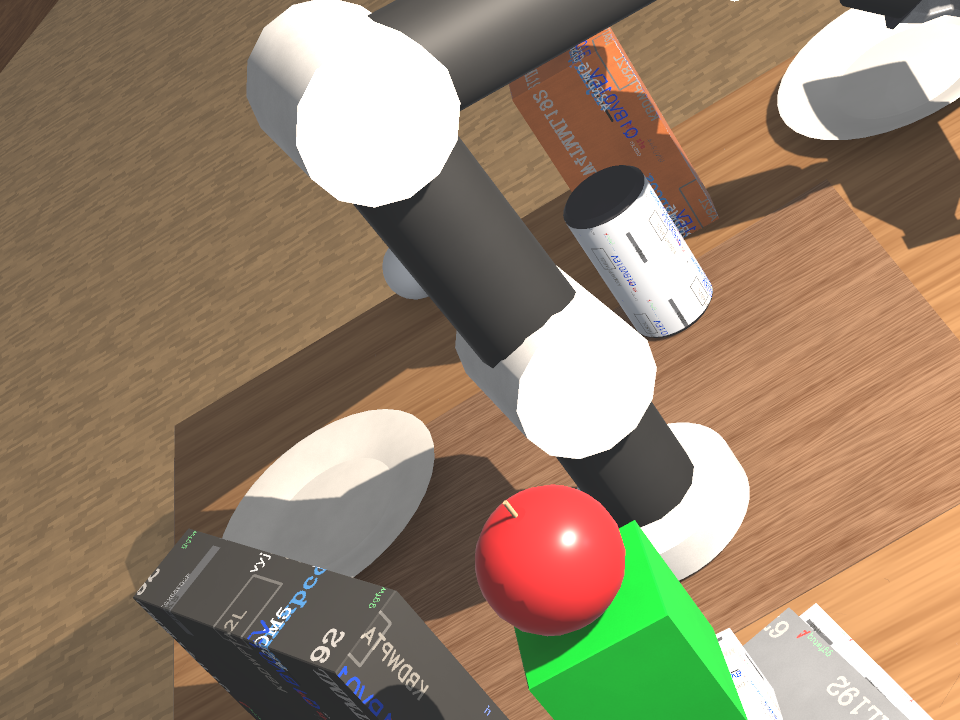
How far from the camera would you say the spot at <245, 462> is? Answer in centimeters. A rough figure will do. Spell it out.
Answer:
One hundred forty-seven centimetres
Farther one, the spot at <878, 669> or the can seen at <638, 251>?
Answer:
The can seen at <638, 251>
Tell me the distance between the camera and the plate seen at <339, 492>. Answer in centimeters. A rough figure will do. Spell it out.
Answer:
One hundred thirty-five centimetres
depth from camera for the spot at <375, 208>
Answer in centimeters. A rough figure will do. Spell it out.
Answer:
Ninety-four centimetres
